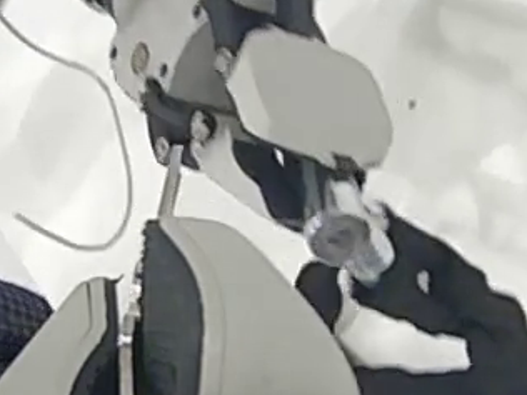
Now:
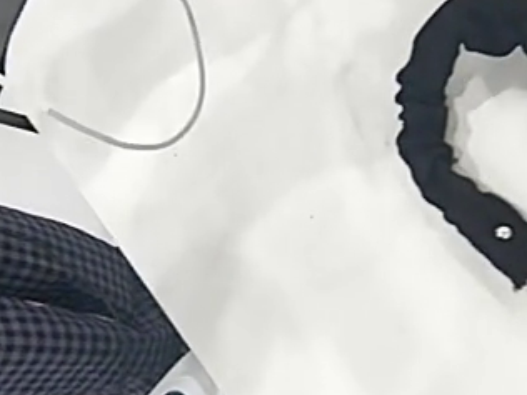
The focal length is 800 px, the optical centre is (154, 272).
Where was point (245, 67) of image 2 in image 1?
hidden
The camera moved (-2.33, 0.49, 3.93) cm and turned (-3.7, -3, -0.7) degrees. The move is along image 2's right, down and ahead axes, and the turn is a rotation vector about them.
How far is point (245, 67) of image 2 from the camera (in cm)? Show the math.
Same point in image 1: hidden, so can't triangulate
Estimated depth: about 56.7 cm
